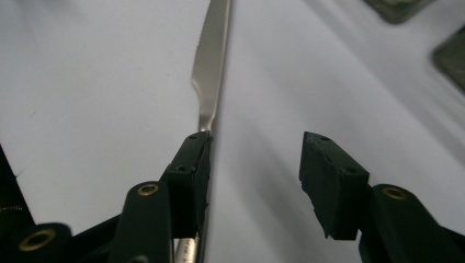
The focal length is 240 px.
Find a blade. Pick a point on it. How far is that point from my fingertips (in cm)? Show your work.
Where the fingertips would meet: pixel (251, 145), depth ~ 11.2 cm
Blade: pixel (208, 63), depth ~ 16.6 cm
Ahead = object depth - fingertip depth = 16.6 - 11.2 = 5.4 cm
Right of the fingertips ~ -2.5 cm
Down from the fingertips ~ -5.4 cm
Total distance = sqrt(ahead**2 + right**2 + down**2) = sqrt(5.4**2 + (-2.5)**2 + (-5.4)**2) = 8.0 cm
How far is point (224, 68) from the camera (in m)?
0.165
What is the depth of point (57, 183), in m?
0.162
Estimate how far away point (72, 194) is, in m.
0.159
